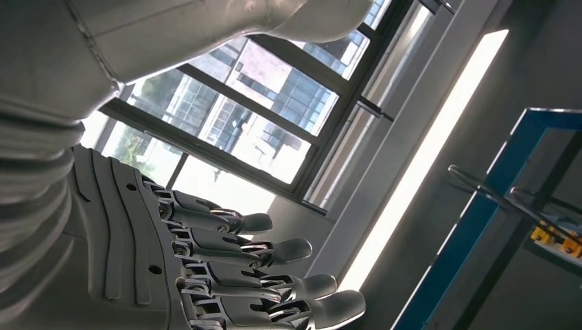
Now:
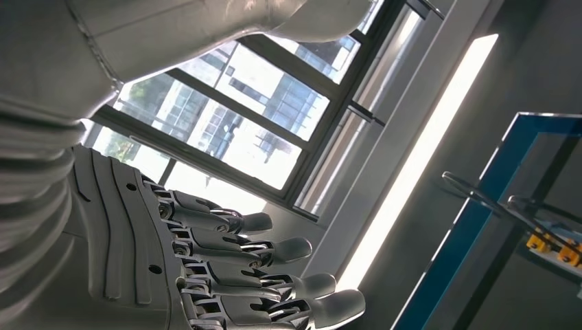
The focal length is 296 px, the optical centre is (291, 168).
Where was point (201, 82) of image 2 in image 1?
[211, 77]
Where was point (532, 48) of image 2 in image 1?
[543, 43]
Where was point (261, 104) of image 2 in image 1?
[269, 100]
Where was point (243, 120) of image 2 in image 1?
[252, 115]
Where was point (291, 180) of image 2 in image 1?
[300, 174]
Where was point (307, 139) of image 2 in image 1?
[316, 134]
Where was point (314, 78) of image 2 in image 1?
[323, 74]
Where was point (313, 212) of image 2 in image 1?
[321, 206]
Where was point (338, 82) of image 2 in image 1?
[347, 77]
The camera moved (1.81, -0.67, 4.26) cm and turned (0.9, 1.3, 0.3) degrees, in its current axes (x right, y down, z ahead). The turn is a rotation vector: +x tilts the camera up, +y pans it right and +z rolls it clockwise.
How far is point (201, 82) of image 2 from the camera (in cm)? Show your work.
Match in image 1: (211, 77)
Lens distortion: small
Without the rotation = (211, 77) rotated by (-0.9, -1.3, -0.3) degrees = (204, 82)
Disparity in x = 204 - 201 = 3 px, too small to triangulate
Estimated depth ~ 253.1 cm
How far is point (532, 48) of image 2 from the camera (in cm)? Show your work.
Match in image 1: (543, 43)
Lens distortion: small
Without the rotation = (543, 43) rotated by (-0.9, -1.3, -0.3) degrees = (529, 49)
Disparity in x = 529 - 532 = -3 px, too small to triangulate
Estimated depth ~ 225.0 cm
